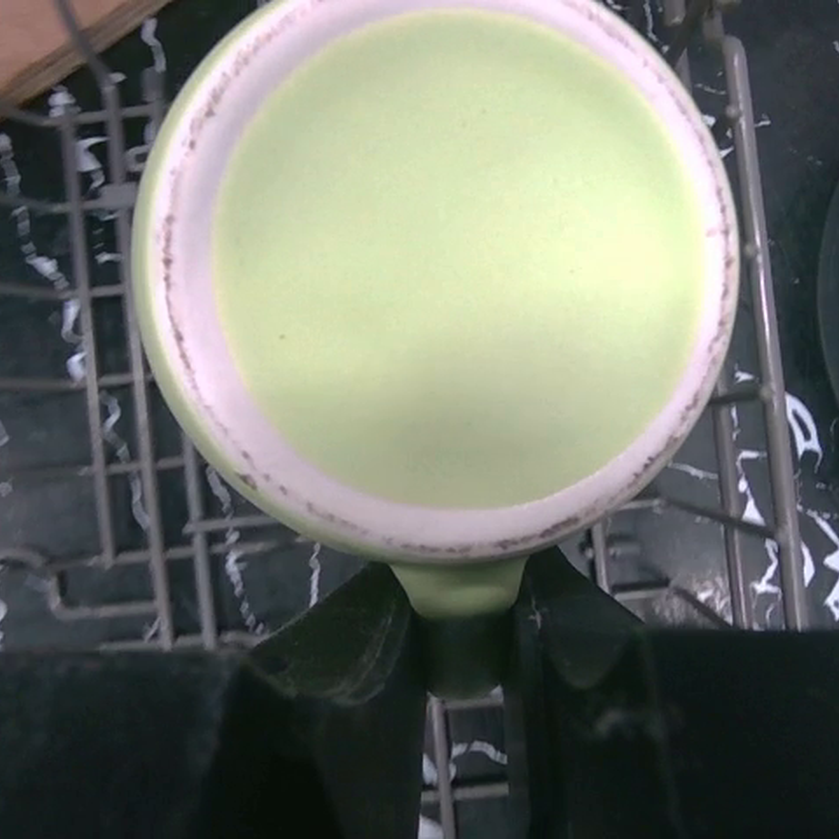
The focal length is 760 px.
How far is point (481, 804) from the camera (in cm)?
24.5
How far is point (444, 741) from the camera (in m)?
0.244
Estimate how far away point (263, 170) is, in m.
0.078
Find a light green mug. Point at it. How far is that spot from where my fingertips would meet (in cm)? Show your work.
Where the fingertips would meet: at (469, 524), depth ≈ 14.9 cm
Light green mug: at (437, 245), depth ≈ 7.9 cm
Forward = object depth − fingertip depth = 7.9 − 14.9 = -7.0 cm
Right of the fingertips ≈ -0.2 cm
Down from the fingertips ≈ -3.8 cm
Total distance = √(forward² + right² + down²) = √((-7.0)² + (-0.2)² + (-3.8)²) = 8.0 cm
